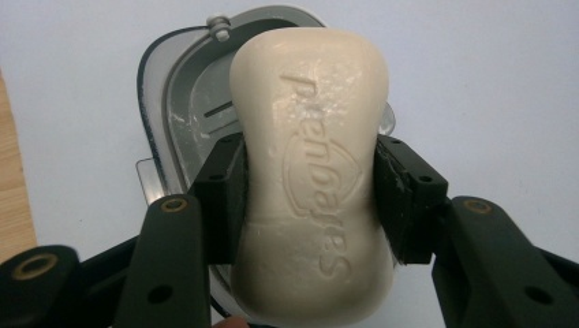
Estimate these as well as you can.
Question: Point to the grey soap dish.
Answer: (178,111)

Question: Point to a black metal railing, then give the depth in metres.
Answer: Black metal railing not visible.

